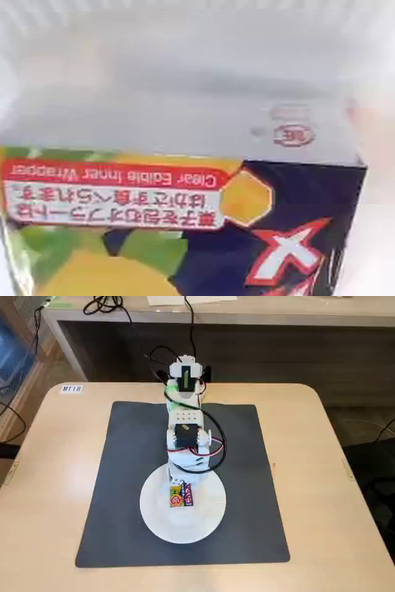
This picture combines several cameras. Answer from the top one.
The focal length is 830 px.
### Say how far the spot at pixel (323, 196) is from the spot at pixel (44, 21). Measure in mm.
about 51 mm

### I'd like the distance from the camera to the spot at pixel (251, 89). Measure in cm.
about 13.1 cm

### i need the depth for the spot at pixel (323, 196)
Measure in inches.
about 4.4 in

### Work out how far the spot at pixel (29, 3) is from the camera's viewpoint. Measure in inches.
about 4.9 in

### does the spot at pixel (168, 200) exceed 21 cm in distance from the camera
no

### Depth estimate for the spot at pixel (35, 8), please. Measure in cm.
about 12.5 cm

